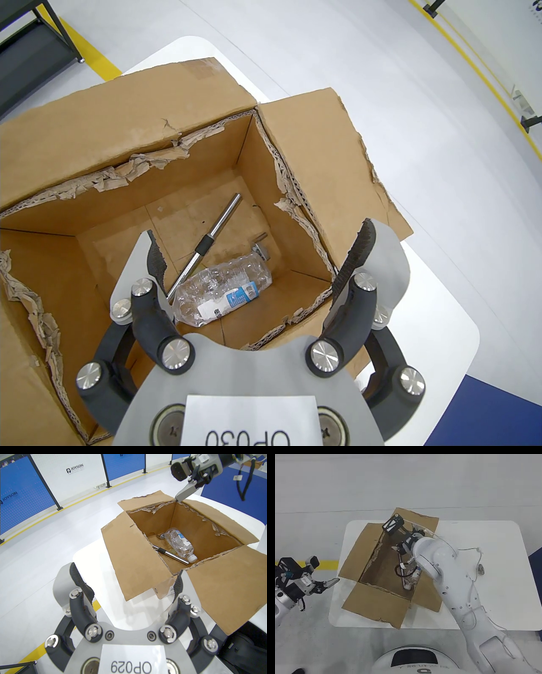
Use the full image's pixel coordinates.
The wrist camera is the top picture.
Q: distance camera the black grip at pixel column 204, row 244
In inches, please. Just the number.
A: 13.2
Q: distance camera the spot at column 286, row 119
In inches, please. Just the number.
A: 9.3
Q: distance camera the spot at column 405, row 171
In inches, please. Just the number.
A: 47.1
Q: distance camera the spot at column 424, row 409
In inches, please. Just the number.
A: 15.2
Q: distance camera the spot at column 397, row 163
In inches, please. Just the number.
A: 47.0
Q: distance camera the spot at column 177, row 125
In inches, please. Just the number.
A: 8.2
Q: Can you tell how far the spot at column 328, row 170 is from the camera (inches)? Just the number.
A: 9.5
